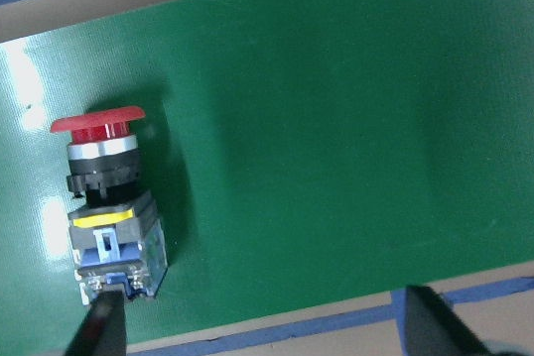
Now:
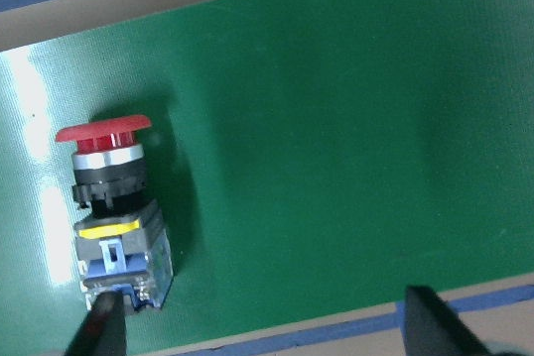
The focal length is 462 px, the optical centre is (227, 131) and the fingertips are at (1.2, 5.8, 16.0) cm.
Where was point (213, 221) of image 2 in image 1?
[207, 211]
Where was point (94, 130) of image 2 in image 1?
[89, 120]
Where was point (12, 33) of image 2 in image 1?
[11, 26]
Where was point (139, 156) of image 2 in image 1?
[133, 146]
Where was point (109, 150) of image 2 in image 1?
[104, 140]
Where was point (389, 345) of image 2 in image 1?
[384, 337]
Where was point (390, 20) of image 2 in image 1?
[384, 11]
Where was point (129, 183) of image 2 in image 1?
[123, 174]
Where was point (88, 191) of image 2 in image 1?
[83, 181]
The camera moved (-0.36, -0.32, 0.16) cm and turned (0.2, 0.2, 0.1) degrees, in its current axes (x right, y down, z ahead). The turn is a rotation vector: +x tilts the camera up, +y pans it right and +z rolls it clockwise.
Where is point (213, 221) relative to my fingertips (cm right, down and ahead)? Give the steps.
Same point in image 1: (207, 211)
Lens distortion: small
Without the rotation = (207, 211) rotated by (-0.2, -0.2, -0.1) degrees = (206, 213)
Disparity in y = 213 - 221 = -8 px, too small to triangulate
Depth by eye ≈ 21.3 cm
Right of the camera = (x - centre x) · depth / focal length = (213 - 227) · 21.3 / 462 = -0.6 cm
Down from the camera = (y - centre y) · depth / focal length = (221 - 131) · 21.3 / 462 = 4.1 cm
From the fingertips = (right, down, depth) - fingertips = (-0.6, 4.1, 21.3) - (1.2, 5.8, 16.0) = (-1.8, -1.7, 5.3) cm
Between the fingers? no
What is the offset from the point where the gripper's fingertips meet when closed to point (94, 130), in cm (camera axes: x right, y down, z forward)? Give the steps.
Same point in image 1: (89, 120)
Lens distortion: small
Without the rotation = (89, 120) rotated by (-0.2, -0.2, -0.1) degrees = (87, 122)
Disparity in y = 122 - 130 = -8 px, too small to triangulate
Depth by eye ≈ 18.5 cm
Right of the camera = (x - centre x) · depth / focal length = (94 - 227) · 18.5 / 462 = -5.3 cm
Down from the camera = (y - centre y) · depth / focal length = (130 - 131) · 18.5 / 462 = 0.0 cm
From the fingertips = (right, down, depth) - fingertips = (-5.3, 0.0, 18.5) - (1.2, 5.8, 16.0) = (-6.5, -5.8, 2.5) cm
Between the fingers? no
